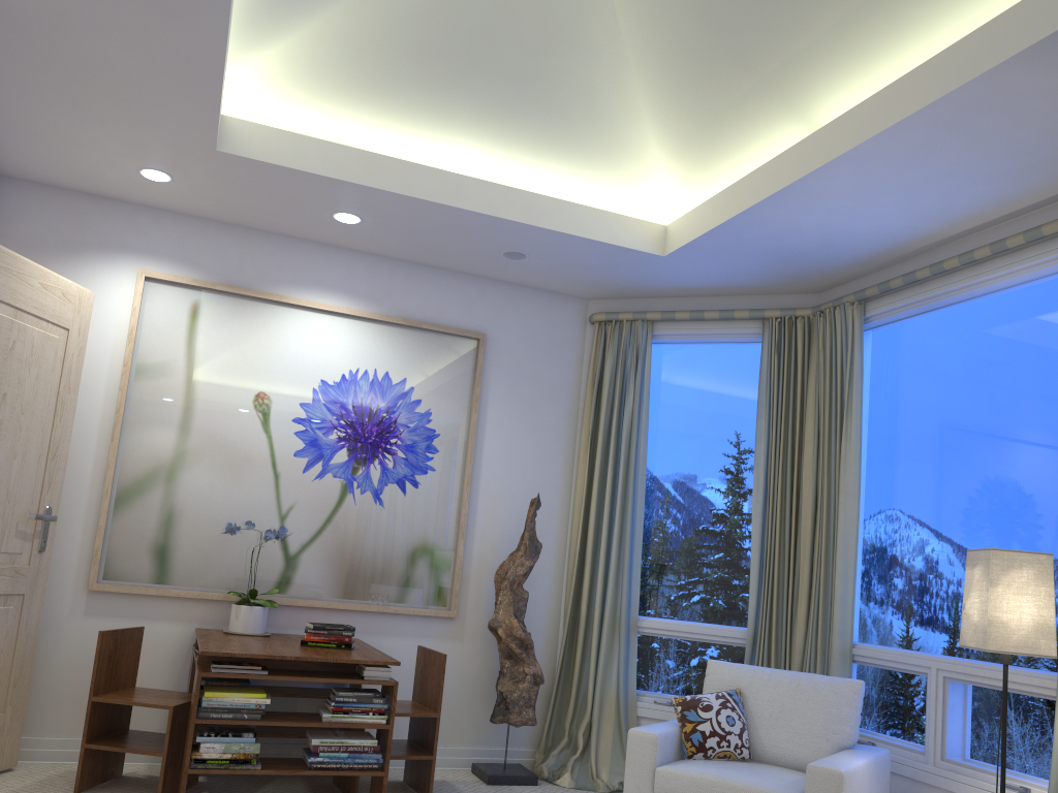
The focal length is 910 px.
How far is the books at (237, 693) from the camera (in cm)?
342.5
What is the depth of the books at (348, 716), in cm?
358.4
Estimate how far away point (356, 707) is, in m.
3.572
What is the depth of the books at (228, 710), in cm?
340.8
